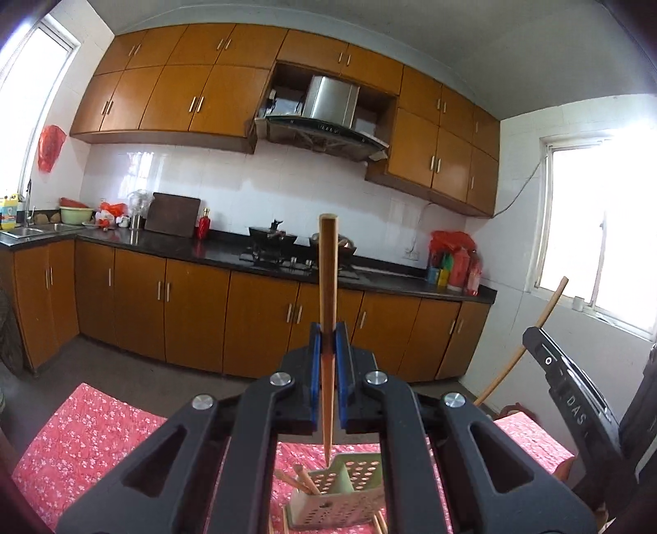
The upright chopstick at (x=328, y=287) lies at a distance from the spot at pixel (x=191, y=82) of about 1.90 meters.
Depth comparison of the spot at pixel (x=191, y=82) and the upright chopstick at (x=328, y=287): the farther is the spot at pixel (x=191, y=82).
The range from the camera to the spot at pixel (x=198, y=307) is 1.30 meters.
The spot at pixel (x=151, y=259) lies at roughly 1.18 meters from the camera.
